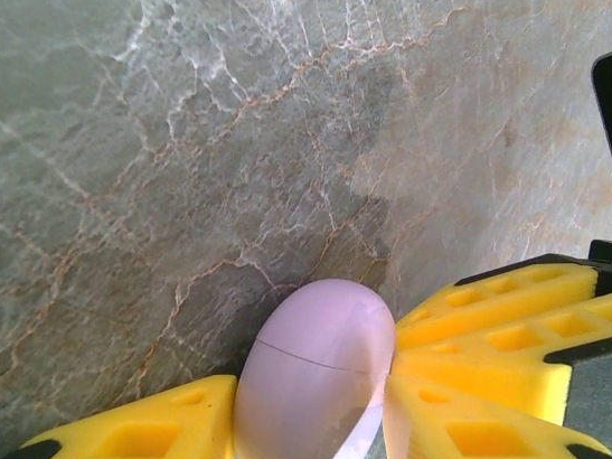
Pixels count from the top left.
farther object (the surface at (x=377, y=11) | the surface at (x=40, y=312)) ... the surface at (x=377, y=11)
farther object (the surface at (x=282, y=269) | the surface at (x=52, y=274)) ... the surface at (x=282, y=269)
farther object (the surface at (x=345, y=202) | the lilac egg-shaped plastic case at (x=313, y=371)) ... the surface at (x=345, y=202)
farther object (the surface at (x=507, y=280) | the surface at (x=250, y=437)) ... the surface at (x=507, y=280)
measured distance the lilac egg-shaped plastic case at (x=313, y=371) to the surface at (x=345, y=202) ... 46 millimeters
